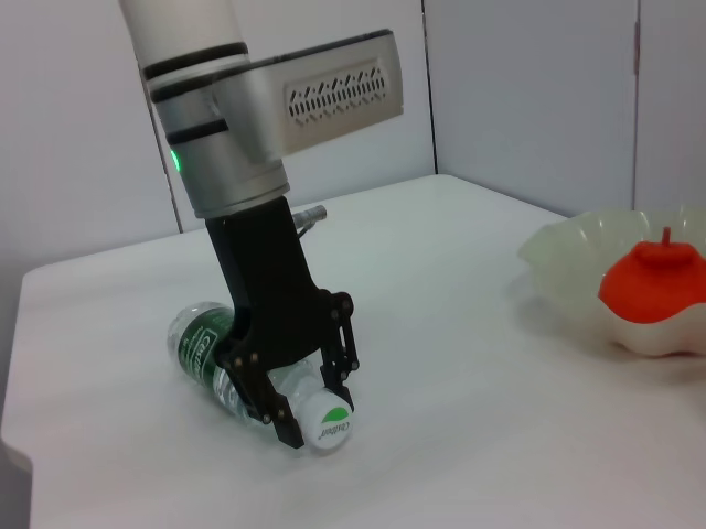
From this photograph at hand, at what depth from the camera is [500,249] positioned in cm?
71.9

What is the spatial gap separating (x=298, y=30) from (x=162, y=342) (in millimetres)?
487

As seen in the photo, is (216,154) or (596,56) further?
(596,56)

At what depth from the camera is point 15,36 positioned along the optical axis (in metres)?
0.755

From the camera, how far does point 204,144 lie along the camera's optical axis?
1.125 ft

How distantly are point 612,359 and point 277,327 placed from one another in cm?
26.2

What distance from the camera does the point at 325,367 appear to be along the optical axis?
16.93 inches

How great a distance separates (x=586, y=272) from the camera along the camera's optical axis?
59.5cm

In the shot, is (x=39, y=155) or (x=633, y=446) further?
(x=39, y=155)

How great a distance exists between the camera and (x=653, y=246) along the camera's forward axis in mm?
494

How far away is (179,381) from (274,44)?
0.519 m

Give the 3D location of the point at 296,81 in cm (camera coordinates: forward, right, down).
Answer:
(32.1, -3.1, -8.9)

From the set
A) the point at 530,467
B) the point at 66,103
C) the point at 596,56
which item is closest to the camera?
the point at 530,467

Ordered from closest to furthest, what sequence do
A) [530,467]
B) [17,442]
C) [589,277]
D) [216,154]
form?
1. [216,154]
2. [530,467]
3. [17,442]
4. [589,277]

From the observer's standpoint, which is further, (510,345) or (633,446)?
(510,345)

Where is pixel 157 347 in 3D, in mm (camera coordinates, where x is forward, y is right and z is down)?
(603, -183, 74)

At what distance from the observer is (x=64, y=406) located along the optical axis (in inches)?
20.77

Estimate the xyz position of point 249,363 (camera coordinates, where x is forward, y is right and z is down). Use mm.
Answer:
(369, -61, 54)

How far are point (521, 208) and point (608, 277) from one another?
330 mm

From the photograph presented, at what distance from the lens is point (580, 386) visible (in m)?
0.466

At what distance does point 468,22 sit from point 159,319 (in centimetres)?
54.3

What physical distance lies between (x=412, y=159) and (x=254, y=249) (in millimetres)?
703

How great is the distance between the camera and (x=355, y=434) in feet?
1.465
